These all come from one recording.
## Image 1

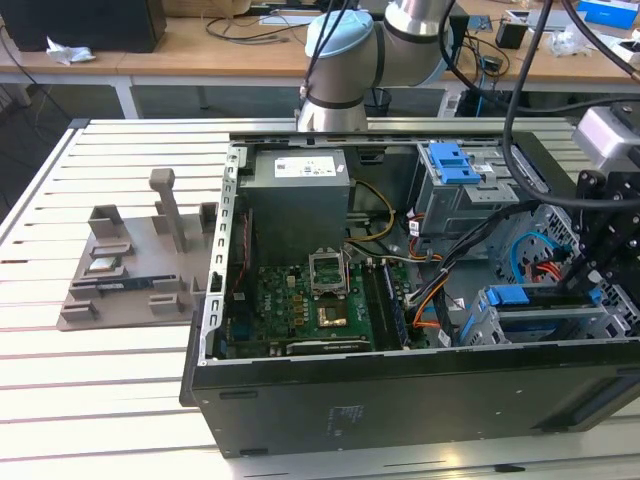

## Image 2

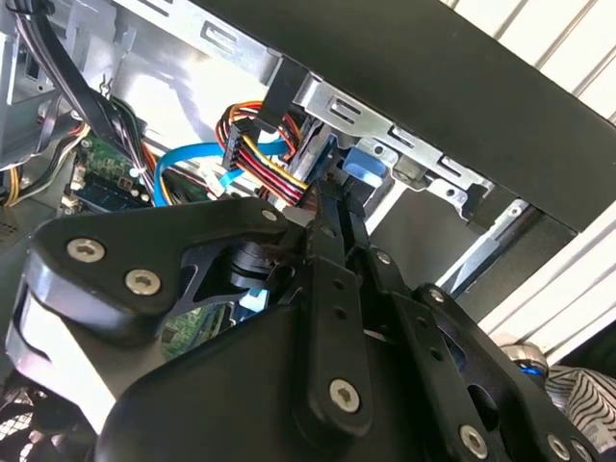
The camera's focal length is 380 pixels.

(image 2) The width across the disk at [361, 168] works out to 0.010 m.
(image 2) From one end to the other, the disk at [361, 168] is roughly 0.018 m.
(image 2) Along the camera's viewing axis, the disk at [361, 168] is 0.151 m out.
